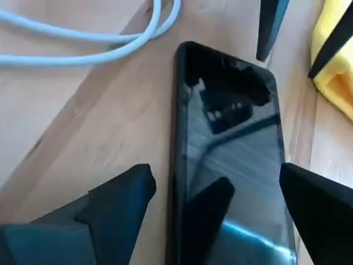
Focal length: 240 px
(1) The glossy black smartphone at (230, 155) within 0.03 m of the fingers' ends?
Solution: Yes
